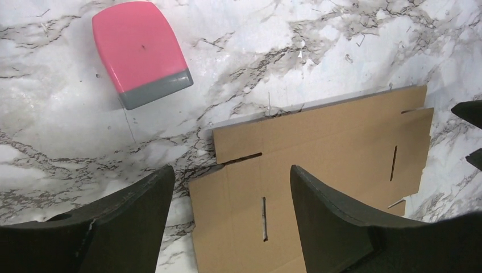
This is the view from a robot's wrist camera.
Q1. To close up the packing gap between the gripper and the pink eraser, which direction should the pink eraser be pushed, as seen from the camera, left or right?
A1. right

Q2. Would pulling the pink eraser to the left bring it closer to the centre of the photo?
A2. no

